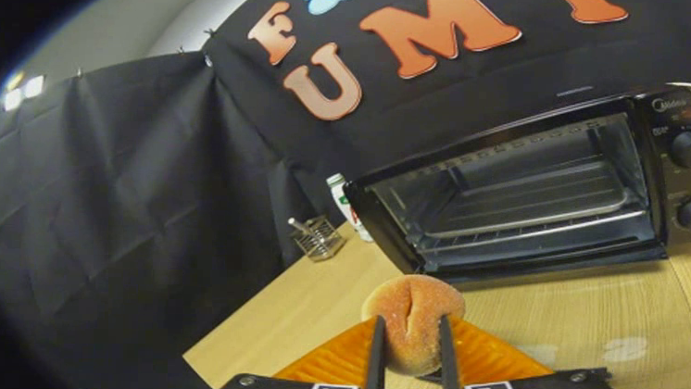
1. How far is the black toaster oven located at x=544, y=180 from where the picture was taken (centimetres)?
About 35.6 cm.
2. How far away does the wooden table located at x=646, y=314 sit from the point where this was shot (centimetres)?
About 12.9 cm.
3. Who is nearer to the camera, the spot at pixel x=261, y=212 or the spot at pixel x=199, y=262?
The spot at pixel x=199, y=262.
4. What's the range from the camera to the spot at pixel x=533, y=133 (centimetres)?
About 20.7 cm.
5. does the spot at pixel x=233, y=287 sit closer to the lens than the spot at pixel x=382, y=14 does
No.
